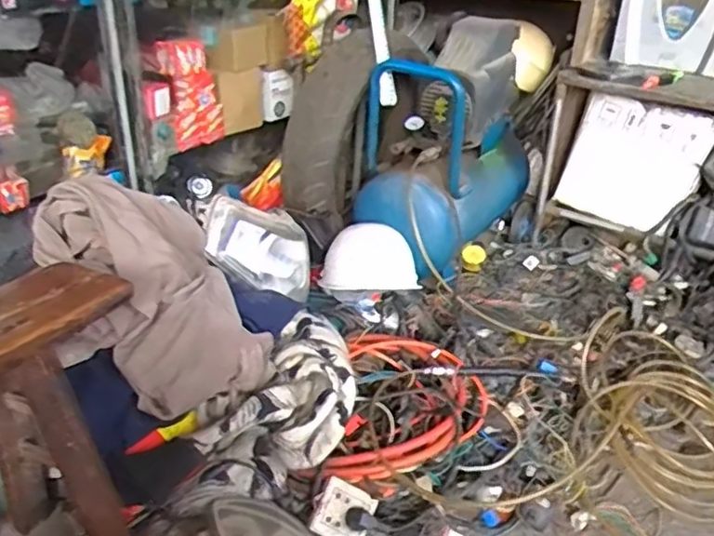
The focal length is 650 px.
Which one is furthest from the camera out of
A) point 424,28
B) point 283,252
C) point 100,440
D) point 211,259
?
point 424,28

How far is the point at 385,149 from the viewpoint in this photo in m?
1.625

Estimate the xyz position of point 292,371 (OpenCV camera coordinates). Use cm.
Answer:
(-10.4, 16.7, 104.6)

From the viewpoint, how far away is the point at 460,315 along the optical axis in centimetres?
141.9

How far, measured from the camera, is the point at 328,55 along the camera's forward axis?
160.0 centimetres

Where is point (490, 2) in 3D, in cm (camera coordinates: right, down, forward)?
(41.1, -81.7, 199.6)

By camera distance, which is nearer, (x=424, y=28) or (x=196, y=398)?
(x=196, y=398)

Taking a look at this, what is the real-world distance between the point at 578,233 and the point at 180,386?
1197mm

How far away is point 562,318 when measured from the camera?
1508 millimetres

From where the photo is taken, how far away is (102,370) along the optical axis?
1.041 m

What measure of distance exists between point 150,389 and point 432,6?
60.17 inches

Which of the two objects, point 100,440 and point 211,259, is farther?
point 211,259

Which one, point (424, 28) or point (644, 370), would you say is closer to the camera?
point (644, 370)

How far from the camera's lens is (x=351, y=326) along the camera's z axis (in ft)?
4.460

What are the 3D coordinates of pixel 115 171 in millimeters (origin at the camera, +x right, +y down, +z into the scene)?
(-524, -209, 1408)

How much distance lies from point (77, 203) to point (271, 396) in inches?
18.97

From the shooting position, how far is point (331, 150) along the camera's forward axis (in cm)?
144.6

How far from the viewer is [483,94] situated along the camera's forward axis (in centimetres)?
158.5

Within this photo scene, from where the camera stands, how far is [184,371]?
3.379 ft

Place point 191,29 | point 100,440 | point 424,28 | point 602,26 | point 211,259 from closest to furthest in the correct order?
point 100,440 → point 211,259 → point 191,29 → point 602,26 → point 424,28

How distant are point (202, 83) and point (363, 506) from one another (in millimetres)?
1004

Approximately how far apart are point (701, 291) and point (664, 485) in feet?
1.969

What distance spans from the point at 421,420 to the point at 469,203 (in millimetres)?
637
